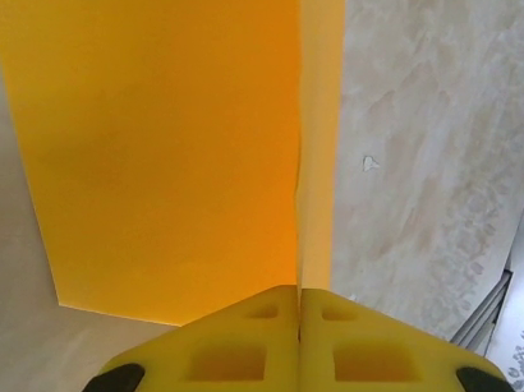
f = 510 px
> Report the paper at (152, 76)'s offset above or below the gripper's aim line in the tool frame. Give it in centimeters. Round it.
up by 4
